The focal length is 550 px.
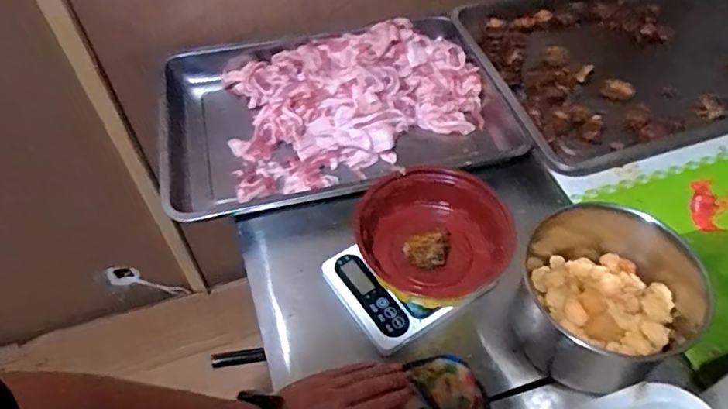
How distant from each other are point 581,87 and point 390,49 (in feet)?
0.977

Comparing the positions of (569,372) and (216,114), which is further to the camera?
(216,114)

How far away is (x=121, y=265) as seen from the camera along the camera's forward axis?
1.259 metres

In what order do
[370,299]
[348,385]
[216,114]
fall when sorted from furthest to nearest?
[216,114]
[370,299]
[348,385]

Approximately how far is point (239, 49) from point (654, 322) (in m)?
0.702

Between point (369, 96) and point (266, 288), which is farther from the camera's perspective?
point (369, 96)

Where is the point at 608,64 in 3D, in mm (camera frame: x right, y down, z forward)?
(407, -233, 920)

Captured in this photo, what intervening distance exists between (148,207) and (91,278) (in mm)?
261

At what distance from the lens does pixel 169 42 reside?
1001mm

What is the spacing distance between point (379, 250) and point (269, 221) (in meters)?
0.162

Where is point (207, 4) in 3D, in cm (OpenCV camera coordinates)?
(-25.7, -32.8, 90.5)

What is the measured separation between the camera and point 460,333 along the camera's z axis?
625mm

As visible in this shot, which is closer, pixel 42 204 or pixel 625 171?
pixel 625 171

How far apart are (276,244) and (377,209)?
0.145 meters

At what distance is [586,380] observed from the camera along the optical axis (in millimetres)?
580

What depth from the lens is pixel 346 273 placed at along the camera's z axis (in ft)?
2.140

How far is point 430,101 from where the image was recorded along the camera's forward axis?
0.840 meters

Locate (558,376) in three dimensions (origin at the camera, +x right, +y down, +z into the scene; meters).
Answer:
(0.207, 0.183, 0.587)

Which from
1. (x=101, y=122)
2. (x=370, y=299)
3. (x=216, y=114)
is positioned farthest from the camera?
(x=101, y=122)

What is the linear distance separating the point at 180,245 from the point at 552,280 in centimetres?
89.4

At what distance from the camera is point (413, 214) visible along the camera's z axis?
2.171 ft

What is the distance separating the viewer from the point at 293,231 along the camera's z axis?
2.348ft

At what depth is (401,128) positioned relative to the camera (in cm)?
81.1
